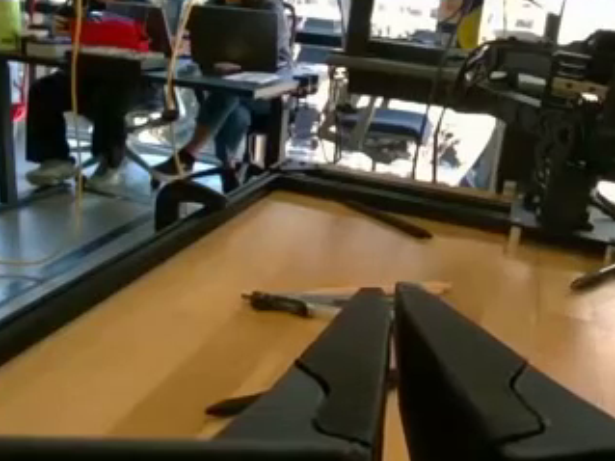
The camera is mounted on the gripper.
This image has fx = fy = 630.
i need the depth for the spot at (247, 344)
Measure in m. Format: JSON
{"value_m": 0.47}
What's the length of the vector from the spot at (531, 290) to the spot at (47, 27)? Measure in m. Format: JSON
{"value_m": 2.36}
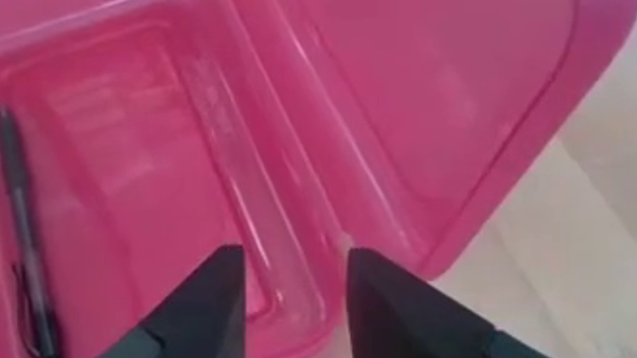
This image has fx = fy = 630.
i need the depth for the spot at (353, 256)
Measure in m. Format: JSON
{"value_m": 0.11}
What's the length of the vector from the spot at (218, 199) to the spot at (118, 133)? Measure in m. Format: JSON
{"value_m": 0.06}
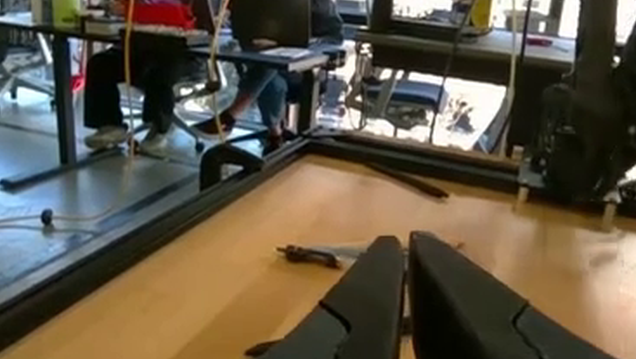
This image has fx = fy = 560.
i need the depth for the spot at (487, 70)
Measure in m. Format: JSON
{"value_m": 1.03}
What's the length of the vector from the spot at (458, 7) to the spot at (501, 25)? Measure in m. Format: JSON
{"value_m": 0.12}
